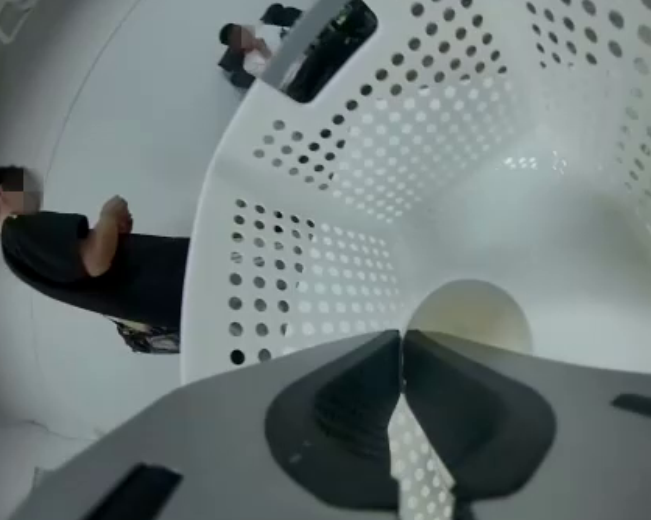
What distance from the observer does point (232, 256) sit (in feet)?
0.537

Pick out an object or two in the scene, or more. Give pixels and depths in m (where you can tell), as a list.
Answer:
- cup (472, 312)
- basket (358, 133): 0.171 m

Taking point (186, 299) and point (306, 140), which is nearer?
point (186, 299)

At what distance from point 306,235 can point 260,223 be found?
40 millimetres

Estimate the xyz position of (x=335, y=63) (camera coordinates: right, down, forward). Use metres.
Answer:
(-0.012, -1.540, 1.494)

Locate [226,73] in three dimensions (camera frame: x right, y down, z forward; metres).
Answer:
(-1.010, -1.606, 1.763)

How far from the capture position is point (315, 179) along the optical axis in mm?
205

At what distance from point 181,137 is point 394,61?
7.441 feet

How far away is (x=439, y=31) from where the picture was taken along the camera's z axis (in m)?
0.096

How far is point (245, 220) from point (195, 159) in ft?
7.129

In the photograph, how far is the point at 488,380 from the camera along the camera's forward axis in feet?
0.197

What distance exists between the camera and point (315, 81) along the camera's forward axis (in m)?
1.514

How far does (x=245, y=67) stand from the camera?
5.256ft

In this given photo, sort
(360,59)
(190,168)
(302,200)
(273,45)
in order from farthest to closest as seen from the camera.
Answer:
(190,168), (273,45), (302,200), (360,59)

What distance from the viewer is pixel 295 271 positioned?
18.7cm

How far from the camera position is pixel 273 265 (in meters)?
0.177

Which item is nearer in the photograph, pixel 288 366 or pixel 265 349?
pixel 288 366

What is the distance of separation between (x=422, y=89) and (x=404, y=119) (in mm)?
29
